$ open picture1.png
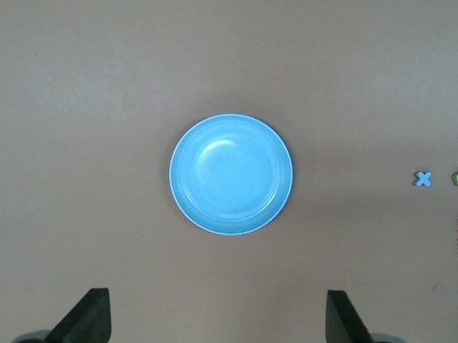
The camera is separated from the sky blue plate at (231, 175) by six hundred fifteen millimetres.
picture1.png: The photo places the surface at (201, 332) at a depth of six hundred fifty-nine millimetres.
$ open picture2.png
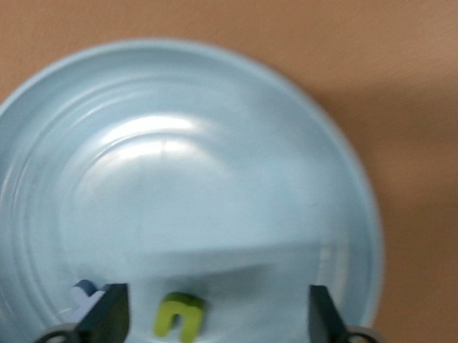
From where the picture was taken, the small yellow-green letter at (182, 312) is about one hundred eighty-six millimetres away.
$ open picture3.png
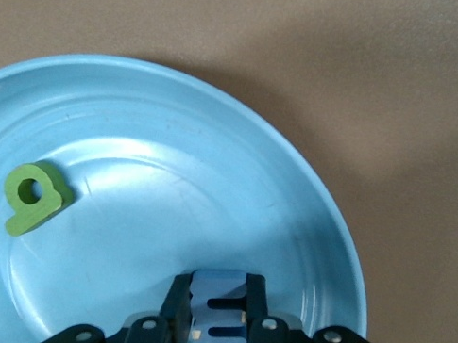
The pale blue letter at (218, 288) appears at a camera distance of one hundred forty-seven millimetres.
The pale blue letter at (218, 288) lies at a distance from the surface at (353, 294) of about fifty-two millimetres.
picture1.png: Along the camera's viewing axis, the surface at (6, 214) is six hundred twenty-nine millimetres out.
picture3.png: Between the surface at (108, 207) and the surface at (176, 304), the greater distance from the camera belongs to the surface at (108, 207).
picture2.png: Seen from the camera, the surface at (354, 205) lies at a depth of one hundred fifty-nine millimetres.
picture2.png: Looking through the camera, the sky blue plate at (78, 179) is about one hundred eighty-eight millimetres away.
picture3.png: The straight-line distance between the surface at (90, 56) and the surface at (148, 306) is one hundred nine millimetres.
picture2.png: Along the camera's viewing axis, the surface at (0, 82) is one hundred eighty-eight millimetres out.
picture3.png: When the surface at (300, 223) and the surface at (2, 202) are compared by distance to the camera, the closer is the surface at (300, 223).
